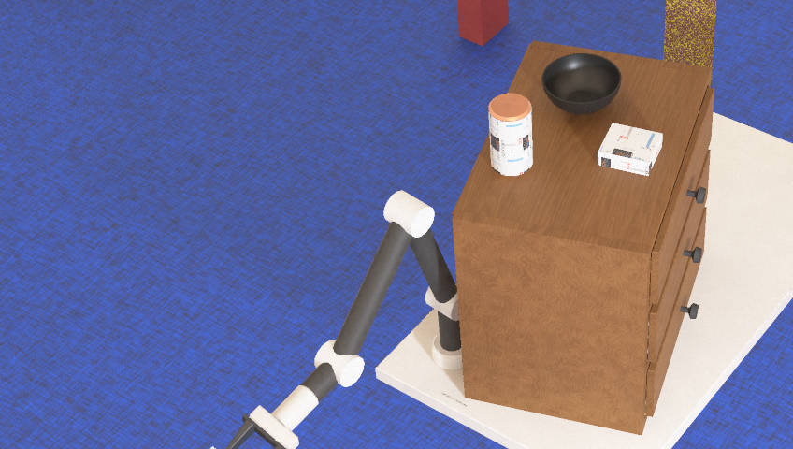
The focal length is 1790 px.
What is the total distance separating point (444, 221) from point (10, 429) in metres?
1.155

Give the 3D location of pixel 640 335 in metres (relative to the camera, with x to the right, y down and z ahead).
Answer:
(0.380, 0.173, 2.795)

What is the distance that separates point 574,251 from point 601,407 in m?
0.353

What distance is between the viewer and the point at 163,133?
15.502ft

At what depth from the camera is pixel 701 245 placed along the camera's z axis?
3.179 m

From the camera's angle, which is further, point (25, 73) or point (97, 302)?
point (25, 73)

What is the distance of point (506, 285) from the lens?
2819 mm

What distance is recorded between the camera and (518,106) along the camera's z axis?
9.012 ft

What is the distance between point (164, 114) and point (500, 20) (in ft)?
3.126

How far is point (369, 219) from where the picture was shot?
443.0 cm

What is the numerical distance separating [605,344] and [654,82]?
44.9cm

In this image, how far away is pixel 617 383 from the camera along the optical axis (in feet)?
9.486

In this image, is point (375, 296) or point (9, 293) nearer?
point (375, 296)

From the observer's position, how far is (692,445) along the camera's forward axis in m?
3.848

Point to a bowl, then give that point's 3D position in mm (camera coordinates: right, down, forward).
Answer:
(581, 82), at (304, -233, 2953)

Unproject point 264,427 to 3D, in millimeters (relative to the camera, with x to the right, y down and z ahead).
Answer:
(-206, 315, 2792)

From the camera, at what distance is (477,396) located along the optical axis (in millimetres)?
3032

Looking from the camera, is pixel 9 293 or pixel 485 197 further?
pixel 9 293
